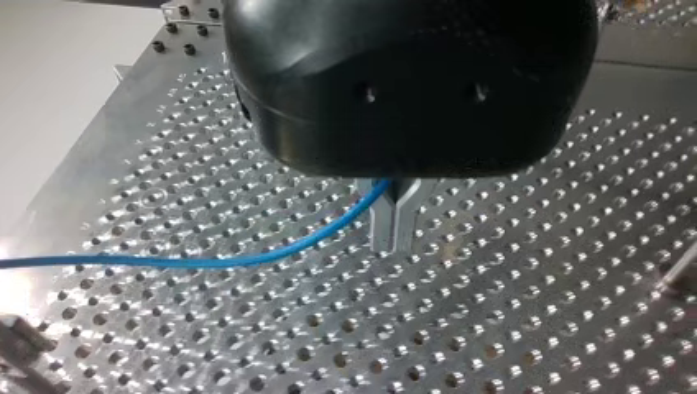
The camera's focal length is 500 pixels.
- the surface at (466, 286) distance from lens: 0.291 m
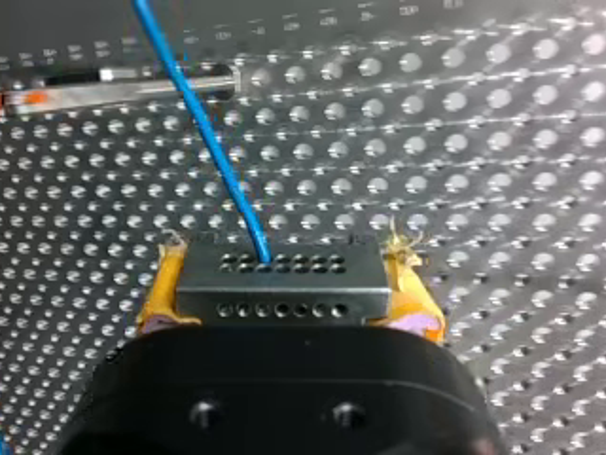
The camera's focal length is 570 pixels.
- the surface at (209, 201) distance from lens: 0.343 m
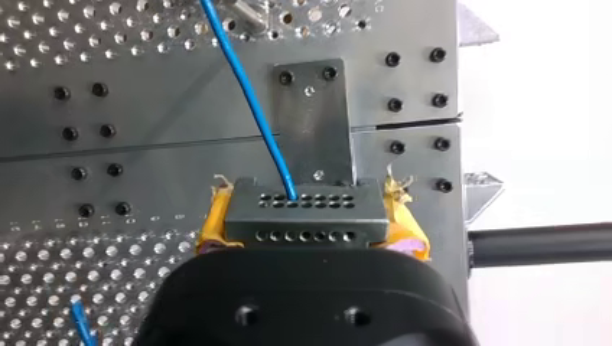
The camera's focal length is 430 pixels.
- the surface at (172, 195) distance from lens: 0.336 m
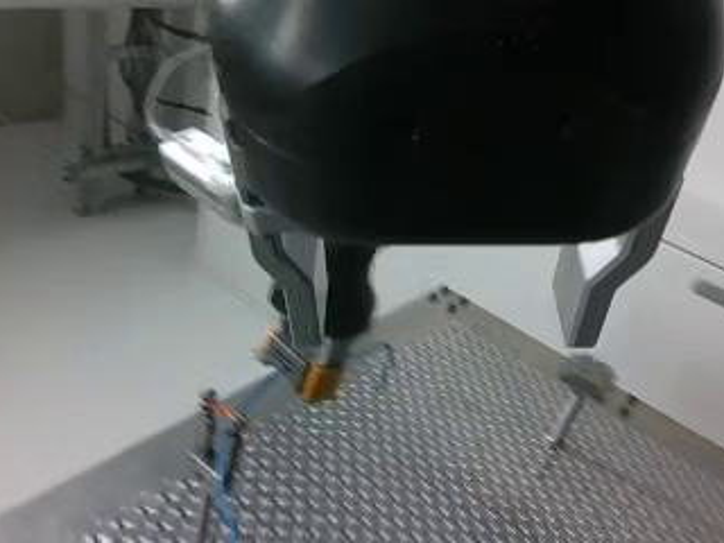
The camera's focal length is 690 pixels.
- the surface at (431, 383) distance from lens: 0.731 m
